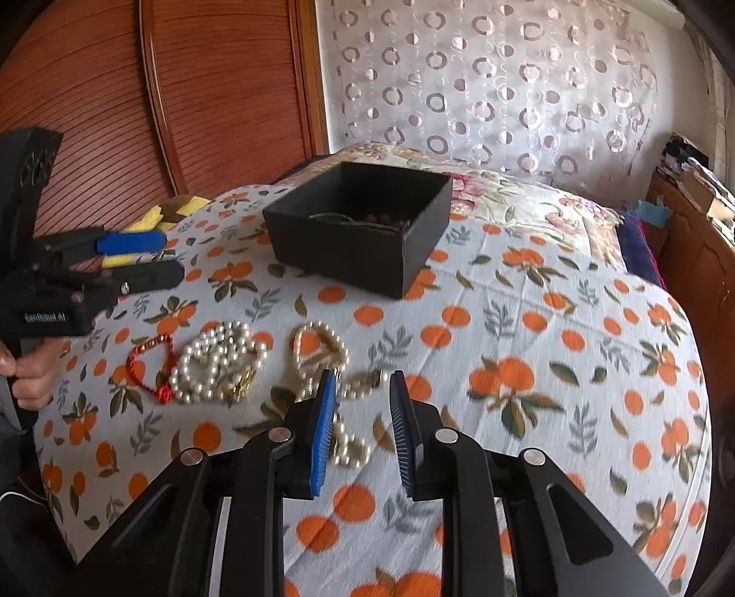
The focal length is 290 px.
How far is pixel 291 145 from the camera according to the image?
115.9 cm

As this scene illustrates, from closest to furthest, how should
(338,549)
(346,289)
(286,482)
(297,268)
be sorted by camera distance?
(286,482), (338,549), (346,289), (297,268)

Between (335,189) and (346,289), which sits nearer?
(346,289)

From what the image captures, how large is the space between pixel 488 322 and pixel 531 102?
195.7cm

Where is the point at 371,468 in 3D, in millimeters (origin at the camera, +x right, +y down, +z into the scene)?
(2, 87, 130)

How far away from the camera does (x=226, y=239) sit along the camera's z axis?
1.012 feet

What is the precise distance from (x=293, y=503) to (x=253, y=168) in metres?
1.173

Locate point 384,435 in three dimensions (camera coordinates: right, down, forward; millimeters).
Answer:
(9, 73, 143)

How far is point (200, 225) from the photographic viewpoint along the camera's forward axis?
0.351m

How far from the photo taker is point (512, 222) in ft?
2.714

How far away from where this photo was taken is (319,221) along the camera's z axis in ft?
0.658

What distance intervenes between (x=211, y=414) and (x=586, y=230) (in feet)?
3.756

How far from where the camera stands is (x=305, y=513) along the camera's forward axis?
0.113 meters

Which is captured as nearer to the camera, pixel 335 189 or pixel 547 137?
pixel 335 189

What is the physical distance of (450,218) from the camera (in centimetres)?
30.2

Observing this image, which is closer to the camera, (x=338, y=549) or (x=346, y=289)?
(x=338, y=549)

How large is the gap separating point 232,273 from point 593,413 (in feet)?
1.041

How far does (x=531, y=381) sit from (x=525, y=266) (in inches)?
4.81

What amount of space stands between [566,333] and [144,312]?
1.237 ft

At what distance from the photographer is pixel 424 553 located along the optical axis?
0.310ft

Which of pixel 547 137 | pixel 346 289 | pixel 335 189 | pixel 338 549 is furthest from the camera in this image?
pixel 547 137

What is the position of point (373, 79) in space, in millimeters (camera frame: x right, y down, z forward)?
(52, -1603, 1679)

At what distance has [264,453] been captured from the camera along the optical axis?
6.5 centimetres
